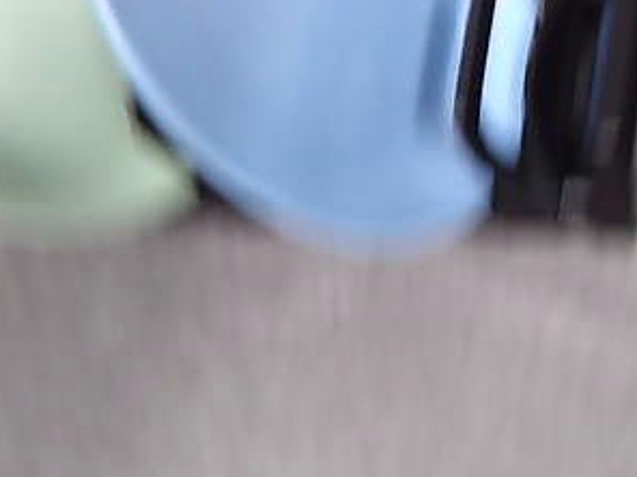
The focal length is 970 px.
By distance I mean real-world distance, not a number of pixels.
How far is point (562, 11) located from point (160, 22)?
0.164 m

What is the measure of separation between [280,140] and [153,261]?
12.0 cm

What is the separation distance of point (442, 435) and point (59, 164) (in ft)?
0.608

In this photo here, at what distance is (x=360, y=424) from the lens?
37.1 centimetres

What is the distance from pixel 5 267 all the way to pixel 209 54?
184 mm

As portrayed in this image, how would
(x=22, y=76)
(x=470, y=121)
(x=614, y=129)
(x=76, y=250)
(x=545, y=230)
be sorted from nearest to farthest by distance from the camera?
1. (x=614, y=129)
2. (x=470, y=121)
3. (x=545, y=230)
4. (x=22, y=76)
5. (x=76, y=250)

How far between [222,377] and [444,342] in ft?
0.306

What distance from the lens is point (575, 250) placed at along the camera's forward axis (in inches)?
14.57

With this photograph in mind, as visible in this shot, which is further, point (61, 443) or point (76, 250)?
point (76, 250)

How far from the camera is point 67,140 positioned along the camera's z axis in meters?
0.407

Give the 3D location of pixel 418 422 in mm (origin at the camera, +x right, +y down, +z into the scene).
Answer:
(38, 70, 364)

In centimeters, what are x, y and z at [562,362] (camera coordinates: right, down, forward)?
(9.1, 4.6, 35.4)

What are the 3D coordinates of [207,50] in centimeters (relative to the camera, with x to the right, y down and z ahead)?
(-3.5, -6.0, 32.7)

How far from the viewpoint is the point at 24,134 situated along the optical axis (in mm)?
400

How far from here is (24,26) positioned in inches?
16.24

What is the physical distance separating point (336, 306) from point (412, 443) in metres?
0.067

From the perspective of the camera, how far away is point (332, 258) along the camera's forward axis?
0.405 meters

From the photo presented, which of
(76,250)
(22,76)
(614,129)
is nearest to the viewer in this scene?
(614,129)

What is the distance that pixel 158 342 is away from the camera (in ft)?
1.361

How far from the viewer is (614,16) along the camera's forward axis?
1.045ft

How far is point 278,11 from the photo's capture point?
352 millimetres

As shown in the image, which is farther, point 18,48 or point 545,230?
point 18,48

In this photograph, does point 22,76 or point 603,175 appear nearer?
point 603,175
